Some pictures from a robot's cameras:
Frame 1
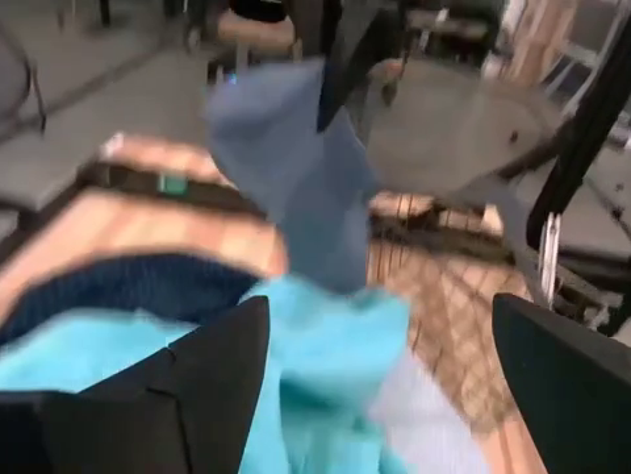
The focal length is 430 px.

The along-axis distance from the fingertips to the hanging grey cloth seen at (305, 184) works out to 15.1 centimeters.
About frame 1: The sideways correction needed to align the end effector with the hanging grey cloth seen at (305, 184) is 3.5 centimeters to the left.
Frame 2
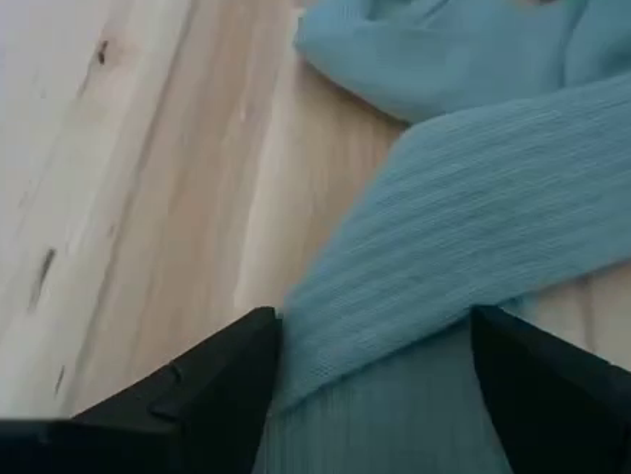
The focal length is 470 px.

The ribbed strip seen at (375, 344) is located 0.9 centimeters from the end effector's fingertips.
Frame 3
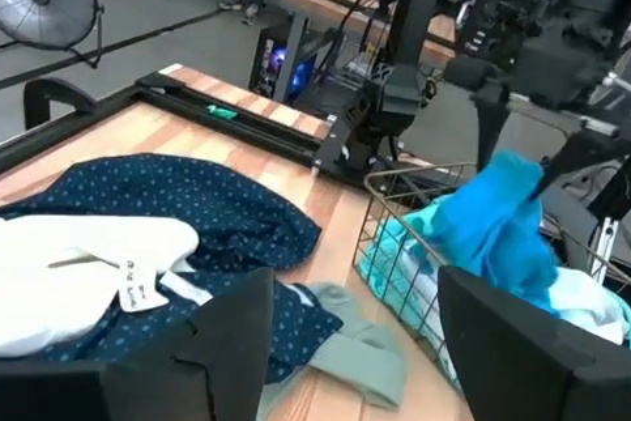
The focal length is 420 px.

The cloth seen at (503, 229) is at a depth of 38.6 centimeters.
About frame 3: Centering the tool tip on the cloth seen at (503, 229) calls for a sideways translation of 15.4 centimeters to the right.
